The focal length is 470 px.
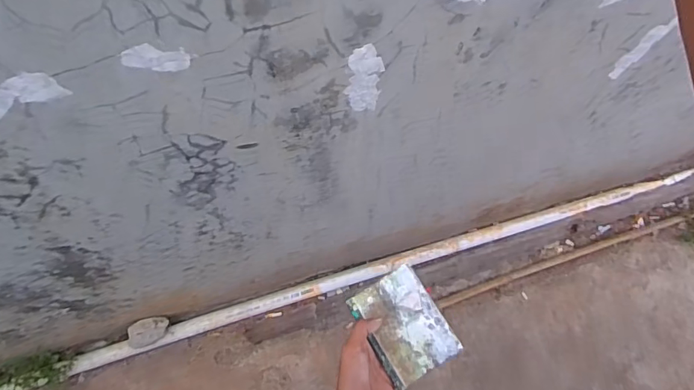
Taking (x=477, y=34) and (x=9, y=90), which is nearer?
(x=9, y=90)

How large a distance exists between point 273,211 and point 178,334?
0.691 m

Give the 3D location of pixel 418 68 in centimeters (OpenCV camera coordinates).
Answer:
(9.8, -17.1, 63.3)

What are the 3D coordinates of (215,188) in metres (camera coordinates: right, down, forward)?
(-0.215, -0.011, 0.783)

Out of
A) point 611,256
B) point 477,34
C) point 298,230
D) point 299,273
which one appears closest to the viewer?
point 477,34

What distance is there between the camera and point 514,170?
1118mm

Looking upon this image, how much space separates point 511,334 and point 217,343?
2.943ft

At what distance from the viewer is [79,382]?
1366mm

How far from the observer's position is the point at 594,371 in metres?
1.429

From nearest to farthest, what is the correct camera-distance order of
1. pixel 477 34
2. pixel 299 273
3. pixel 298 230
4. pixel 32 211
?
pixel 477 34, pixel 32 211, pixel 298 230, pixel 299 273

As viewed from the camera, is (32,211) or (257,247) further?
(257,247)

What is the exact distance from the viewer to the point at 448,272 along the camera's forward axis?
4.901 ft

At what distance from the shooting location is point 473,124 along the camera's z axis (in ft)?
2.757

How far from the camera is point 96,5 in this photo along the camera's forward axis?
0.416m

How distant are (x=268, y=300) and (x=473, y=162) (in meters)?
0.775

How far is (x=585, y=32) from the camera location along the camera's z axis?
677 millimetres

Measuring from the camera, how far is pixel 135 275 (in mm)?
1010

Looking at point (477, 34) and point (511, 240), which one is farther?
point (511, 240)

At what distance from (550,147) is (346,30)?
72.0 centimetres

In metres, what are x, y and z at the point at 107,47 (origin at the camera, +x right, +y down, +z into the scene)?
(-0.229, -0.142, 0.459)

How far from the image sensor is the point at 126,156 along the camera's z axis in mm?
624

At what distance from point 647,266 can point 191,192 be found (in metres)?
1.476

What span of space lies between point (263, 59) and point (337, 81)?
0.361 ft
